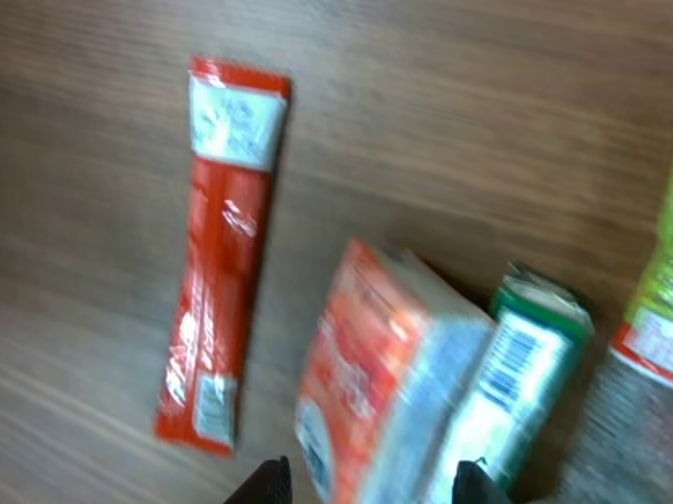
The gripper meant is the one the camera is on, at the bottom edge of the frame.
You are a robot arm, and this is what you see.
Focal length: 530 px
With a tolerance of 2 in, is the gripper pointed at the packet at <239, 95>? No
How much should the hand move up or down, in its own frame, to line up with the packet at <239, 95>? 0.057 m up
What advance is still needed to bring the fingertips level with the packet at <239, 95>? Approximately 0.123 m
